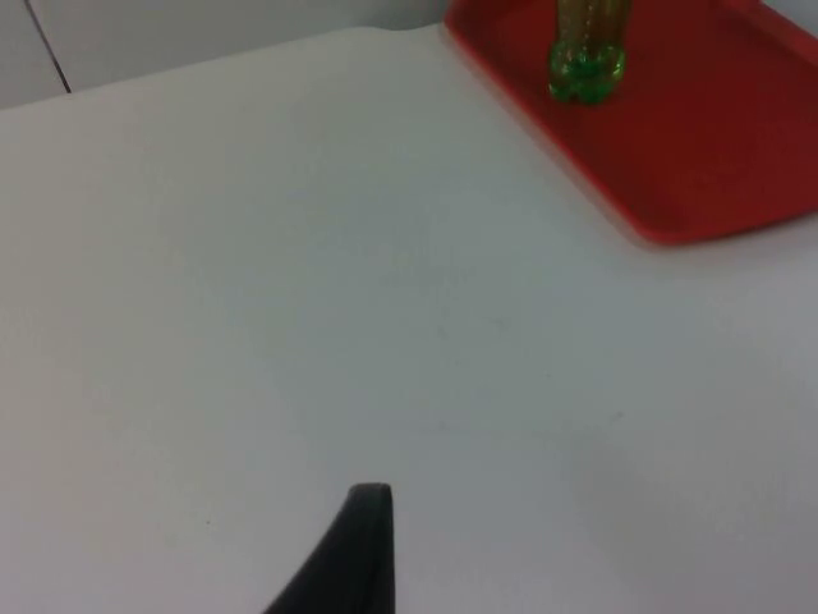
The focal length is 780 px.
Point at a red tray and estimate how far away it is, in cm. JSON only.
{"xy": [699, 150], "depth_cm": 59.6}
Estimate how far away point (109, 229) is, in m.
0.584
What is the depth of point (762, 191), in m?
0.563
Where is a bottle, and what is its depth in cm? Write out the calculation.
Location: (586, 63)
Opposite edges: (552, 47), (623, 53)
Size in pixels = sqrt((623 - 552)**2 + (53 - 47)**2) = 71 px
Actual size ~ 5.6 cm
Distance = focal length * actual size / size in pixels = 780 * 5.6 / 71 = 61.5 cm
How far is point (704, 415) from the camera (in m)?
0.453
